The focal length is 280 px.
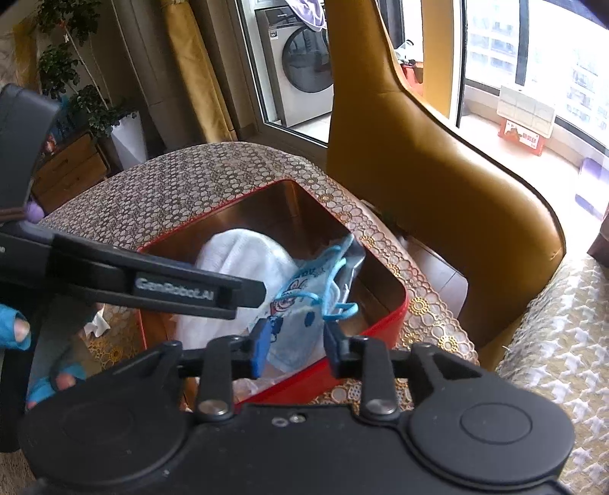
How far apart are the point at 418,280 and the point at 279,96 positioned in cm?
164.1

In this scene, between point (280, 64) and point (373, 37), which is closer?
point (373, 37)

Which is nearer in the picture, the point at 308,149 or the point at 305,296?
the point at 305,296

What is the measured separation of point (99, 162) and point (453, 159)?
1.821m

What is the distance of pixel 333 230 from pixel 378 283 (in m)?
0.066

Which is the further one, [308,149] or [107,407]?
[308,149]

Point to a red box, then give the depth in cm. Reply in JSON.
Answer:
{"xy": [385, 324], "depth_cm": 16.8}

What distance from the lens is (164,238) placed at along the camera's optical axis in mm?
255

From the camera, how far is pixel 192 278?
12.0cm

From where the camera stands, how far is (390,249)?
11.23 inches

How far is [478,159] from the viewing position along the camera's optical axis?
17.15 inches

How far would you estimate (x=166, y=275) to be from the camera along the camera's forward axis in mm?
110

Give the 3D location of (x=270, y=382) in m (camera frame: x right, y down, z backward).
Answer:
(-0.019, 0.078, -0.170)

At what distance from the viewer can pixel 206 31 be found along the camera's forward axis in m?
1.080

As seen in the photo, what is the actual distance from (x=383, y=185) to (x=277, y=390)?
1.833 ft

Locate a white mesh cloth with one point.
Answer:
(244,259)

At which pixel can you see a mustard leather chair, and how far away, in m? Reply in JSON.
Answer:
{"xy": [430, 164], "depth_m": 0.479}

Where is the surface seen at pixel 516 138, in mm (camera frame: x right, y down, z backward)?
(1448, -812, -1341)

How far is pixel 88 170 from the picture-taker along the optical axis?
52.21 inches

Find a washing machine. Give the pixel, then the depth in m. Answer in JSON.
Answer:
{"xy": [301, 61], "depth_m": 1.440}

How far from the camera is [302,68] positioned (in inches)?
58.12
